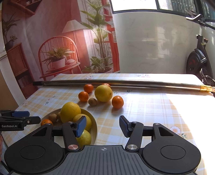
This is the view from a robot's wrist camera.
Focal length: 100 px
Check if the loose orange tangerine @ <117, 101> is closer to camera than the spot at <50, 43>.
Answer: Yep.
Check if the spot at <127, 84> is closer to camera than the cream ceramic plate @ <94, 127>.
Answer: Nope.
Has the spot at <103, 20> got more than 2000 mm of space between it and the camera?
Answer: Nope.
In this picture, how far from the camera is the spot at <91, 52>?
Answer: I'd say 103 cm.
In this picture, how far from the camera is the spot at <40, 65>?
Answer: Looks like 84 cm.
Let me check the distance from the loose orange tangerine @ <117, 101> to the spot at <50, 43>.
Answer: approx 91 cm
